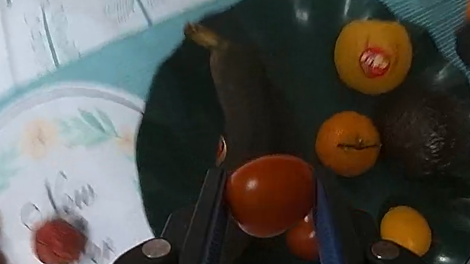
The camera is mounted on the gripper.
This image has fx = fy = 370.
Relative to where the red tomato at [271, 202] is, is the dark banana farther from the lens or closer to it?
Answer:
Farther.
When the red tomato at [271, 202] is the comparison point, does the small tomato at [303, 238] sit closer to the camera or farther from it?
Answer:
Farther.
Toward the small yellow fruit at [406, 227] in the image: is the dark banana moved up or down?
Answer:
Down.
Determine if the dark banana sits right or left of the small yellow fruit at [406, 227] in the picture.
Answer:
Left.
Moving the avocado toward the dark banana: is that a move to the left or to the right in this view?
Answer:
Left.
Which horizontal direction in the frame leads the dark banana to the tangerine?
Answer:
Right.
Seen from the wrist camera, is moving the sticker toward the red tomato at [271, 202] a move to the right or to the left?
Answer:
Left.
